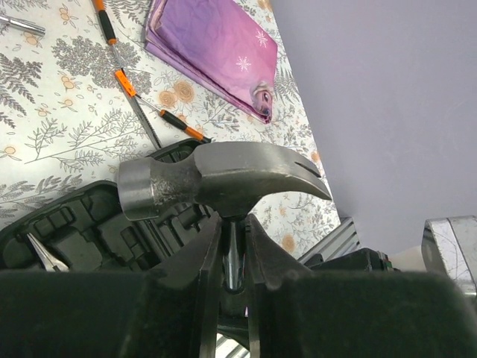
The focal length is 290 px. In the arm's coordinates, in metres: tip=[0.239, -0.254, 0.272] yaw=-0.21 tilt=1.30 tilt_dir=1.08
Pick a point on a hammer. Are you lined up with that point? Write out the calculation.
Hammer: pixel (226, 177)
Going straight down, the gripper lands at: (82, 248)
Error right in the image ≈ -0.037 m (measured parallel to the ground, though from here the point appears right of the landing spot)
Error up in the image ≈ 0.004 m
Image right, in the arm's axes = (cos(yaw), sin(yaw)) = (cos(-0.21), sin(-0.21)) = (0.978, -0.208)
Image up, in the arm's axes = (-sin(yaw), cos(yaw)) = (0.208, 0.978)
Move = error right * image right + error up * image up = -0.037 * (0.978, -0.208) + 0.004 * (0.208, 0.978) = (-0.035, 0.012) m
New position = tip + move = (0.239, -0.254) + (-0.035, 0.012) = (0.204, -0.242) m
Distance to move = sqrt((-0.035)^2 + 0.012^2) = 0.037 m
Lined up (within 0.02 m)? 0.037 >= 0.02, so no
